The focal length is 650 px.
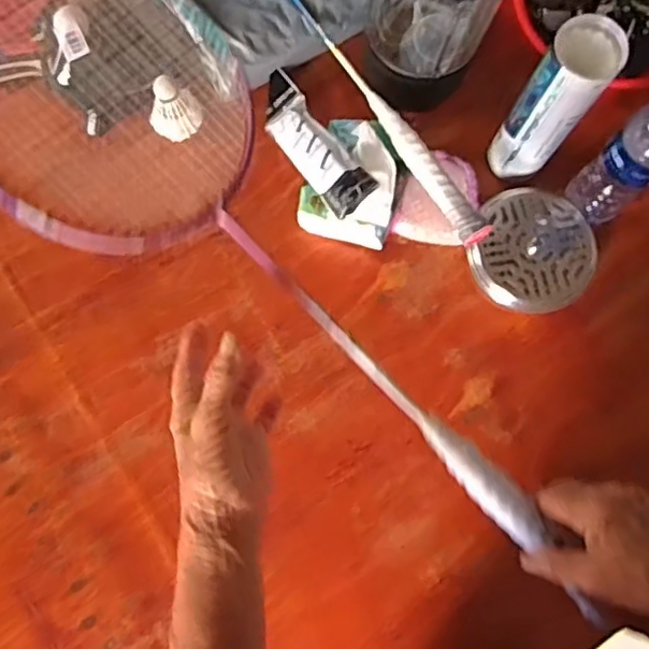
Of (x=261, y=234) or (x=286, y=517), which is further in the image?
(x=261, y=234)

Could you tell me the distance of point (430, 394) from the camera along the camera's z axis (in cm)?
74.7

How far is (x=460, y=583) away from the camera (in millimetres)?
717

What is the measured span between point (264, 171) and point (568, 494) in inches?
19.79

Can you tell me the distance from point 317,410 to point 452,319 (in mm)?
189

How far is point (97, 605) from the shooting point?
0.70 metres

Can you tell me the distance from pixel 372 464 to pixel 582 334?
0.28 metres

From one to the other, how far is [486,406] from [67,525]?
0.48 m

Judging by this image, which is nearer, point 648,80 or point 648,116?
point 648,116

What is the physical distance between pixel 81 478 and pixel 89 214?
297 mm

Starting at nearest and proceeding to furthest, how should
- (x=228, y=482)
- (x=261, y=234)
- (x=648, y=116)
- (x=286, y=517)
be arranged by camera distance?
(x=228, y=482)
(x=648, y=116)
(x=286, y=517)
(x=261, y=234)

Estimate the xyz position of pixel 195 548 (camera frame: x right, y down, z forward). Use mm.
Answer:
(-76, 131, 386)

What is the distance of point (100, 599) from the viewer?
702 millimetres

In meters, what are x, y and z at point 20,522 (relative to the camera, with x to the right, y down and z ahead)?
(-0.333, 0.217, 0.718)

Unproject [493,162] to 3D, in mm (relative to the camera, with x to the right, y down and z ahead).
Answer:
(206, -197, 792)

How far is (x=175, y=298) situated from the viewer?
2.504ft

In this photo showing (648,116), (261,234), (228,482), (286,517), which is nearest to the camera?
(228,482)

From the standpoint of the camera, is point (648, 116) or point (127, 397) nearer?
point (648, 116)

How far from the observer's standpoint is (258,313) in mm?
766

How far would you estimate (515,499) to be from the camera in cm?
48.9

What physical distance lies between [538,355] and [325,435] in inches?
10.29

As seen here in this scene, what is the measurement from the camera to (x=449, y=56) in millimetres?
721

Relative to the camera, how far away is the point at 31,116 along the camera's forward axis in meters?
0.76
